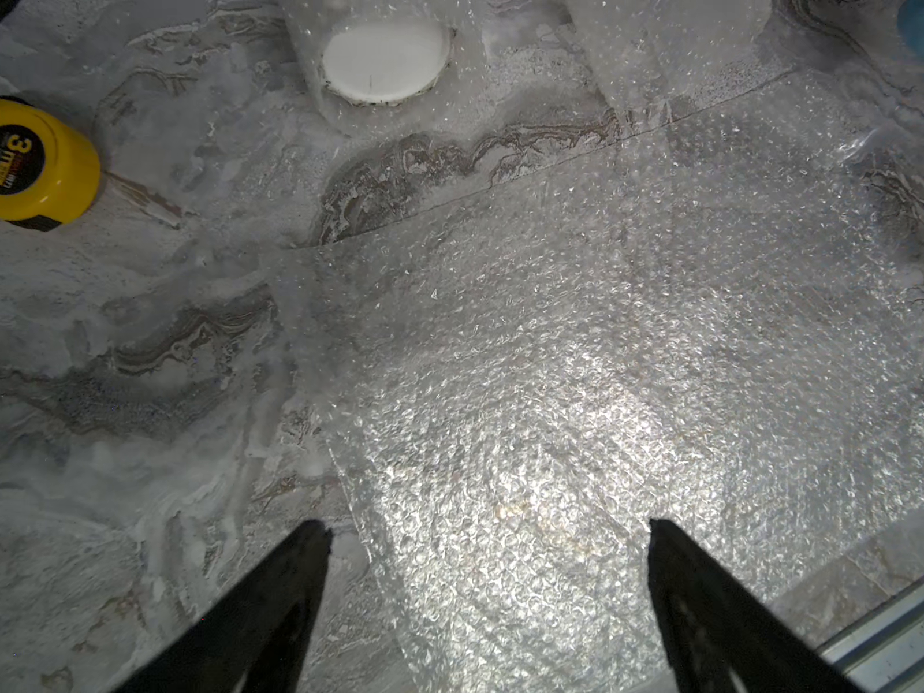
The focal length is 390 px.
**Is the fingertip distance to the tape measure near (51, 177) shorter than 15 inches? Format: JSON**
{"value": true}

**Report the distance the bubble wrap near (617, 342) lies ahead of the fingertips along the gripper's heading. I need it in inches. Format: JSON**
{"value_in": 6.5}

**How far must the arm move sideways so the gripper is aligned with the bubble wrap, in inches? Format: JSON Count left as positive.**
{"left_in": -3.2}

